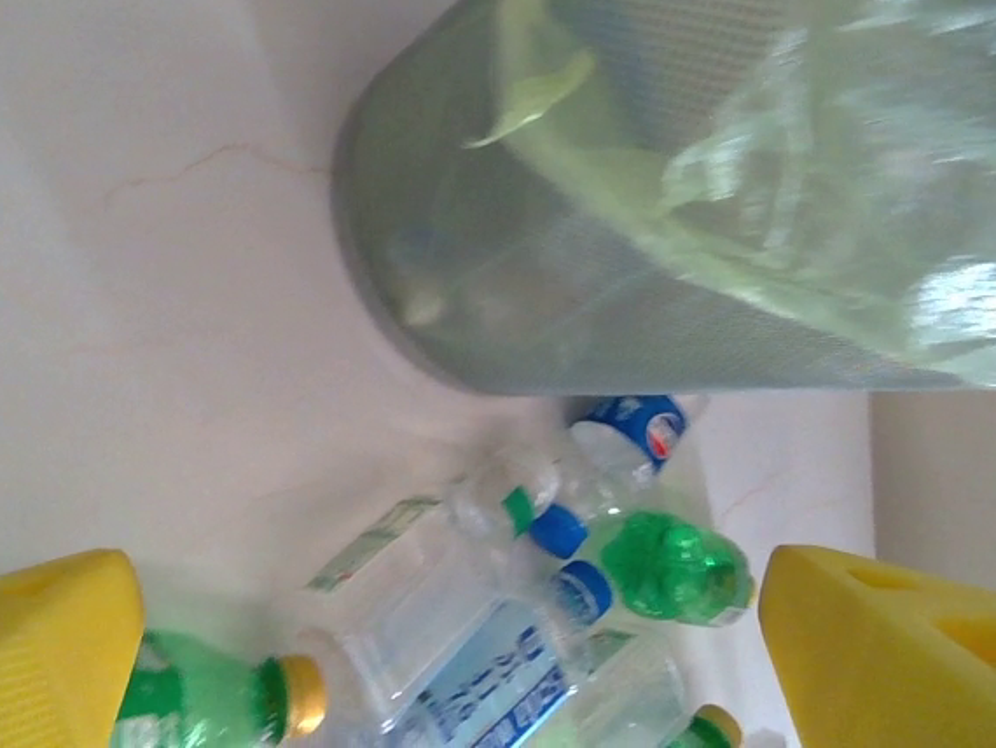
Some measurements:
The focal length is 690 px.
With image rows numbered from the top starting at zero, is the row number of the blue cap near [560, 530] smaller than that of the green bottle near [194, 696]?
yes
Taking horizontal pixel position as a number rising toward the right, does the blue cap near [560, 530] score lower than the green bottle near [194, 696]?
no
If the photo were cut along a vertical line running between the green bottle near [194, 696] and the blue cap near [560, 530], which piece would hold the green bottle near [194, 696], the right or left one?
left
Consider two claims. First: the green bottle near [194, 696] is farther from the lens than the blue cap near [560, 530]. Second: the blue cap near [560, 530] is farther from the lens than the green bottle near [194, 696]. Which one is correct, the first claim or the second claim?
the second claim
